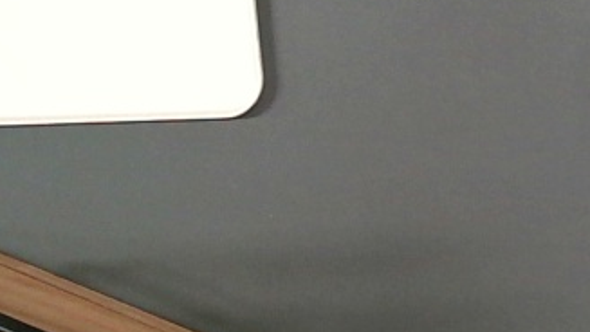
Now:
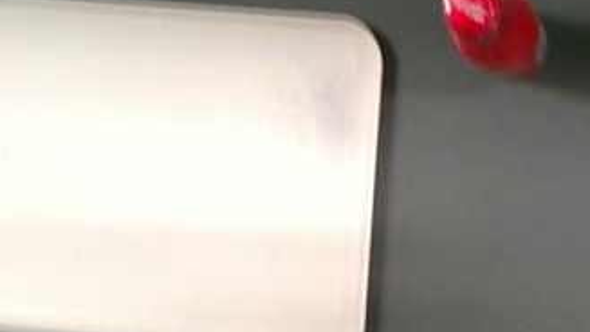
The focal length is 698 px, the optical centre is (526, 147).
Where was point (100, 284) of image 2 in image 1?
[15, 76]
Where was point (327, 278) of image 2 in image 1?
[221, 39]
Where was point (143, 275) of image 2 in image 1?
[53, 61]
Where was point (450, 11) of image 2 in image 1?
out of view
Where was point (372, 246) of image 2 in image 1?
[258, 2]
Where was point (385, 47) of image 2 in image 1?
out of view
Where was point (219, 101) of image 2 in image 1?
out of view
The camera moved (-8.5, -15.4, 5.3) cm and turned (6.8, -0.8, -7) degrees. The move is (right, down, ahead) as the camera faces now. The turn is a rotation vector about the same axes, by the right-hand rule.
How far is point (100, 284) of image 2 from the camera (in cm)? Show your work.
Same point in image 1: (15, 76)
Lens distortion: too large to triangulate
Estimated depth ≈ 55.9 cm
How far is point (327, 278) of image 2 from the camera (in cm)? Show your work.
Same point in image 1: (221, 39)
Lens distortion: small
Without the rotation = (221, 39) rotated by (-6.8, 0.8, 7) degrees = (247, 88)
Disparity in y = 88 - 278 = -190 px
Pixels from centre = 88 - 147 = -59 px
Depth = (focal length × move down - pixels from centre × move ahead) / disparity = (698 × (-15.4) - (-59) × 5.3) / (-190) = (-10749.2 - (-312.7)) / (-190) = -10436.5 / (-190) = 54.9 cm
